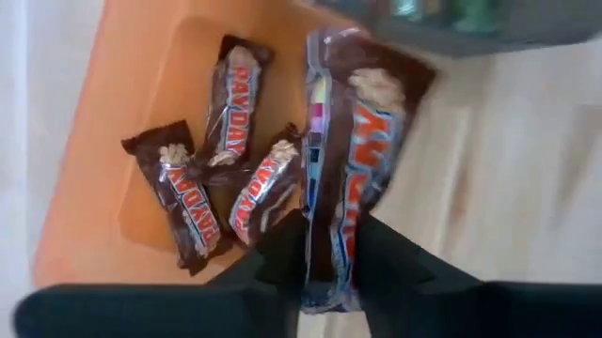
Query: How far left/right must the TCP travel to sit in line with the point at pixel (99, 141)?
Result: left 6in
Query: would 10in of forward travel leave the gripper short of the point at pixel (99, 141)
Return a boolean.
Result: false
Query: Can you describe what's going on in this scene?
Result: A dark gripper is holding a brown-wrapped PayDay candy bar, with three more PayDay bars lying in an orange container beside it. The container sits on a pale, wood-look surface, and part of a dark, blurry object shows at the top edge.
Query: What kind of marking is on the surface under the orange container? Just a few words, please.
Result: Pale, wood-like grain
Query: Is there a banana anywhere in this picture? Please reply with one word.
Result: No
